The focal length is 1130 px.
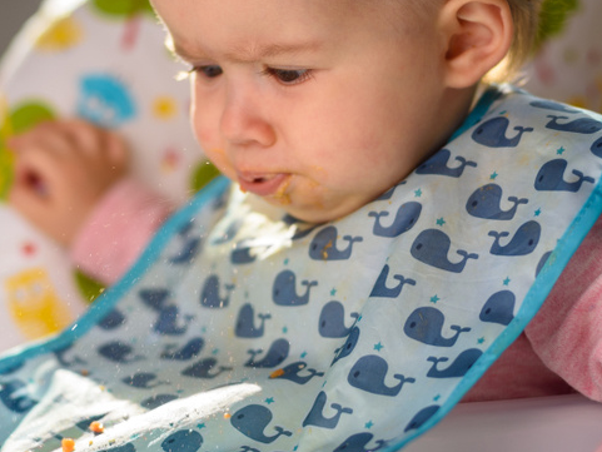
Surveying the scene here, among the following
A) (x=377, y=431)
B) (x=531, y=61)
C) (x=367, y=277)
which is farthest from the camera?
(x=531, y=61)

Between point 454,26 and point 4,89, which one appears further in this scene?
point 4,89

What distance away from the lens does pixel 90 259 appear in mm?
799

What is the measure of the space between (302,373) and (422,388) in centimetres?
7

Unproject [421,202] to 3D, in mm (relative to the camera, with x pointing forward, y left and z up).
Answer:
(591, -62, 13)

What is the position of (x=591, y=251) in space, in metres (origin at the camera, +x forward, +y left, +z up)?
(0.53, -0.13, -0.01)

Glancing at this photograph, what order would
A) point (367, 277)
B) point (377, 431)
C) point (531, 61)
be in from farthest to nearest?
point (531, 61) > point (367, 277) > point (377, 431)

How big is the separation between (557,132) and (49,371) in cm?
31

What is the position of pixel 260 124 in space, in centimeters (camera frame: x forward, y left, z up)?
(58, 2, 5)

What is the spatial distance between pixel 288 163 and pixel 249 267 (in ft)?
0.30

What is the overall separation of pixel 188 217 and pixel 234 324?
0.43 feet

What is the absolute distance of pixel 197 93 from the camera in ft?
2.01

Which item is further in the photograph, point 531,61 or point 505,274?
point 531,61

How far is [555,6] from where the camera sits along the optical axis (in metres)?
0.78

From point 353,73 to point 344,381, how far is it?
0.15m

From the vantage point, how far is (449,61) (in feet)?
1.98

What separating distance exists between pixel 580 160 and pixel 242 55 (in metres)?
0.17

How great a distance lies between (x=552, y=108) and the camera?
0.60 meters

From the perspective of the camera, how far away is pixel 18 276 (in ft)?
2.59

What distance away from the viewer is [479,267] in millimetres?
551

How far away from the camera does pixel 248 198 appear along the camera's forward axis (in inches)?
28.1

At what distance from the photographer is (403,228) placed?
59 centimetres
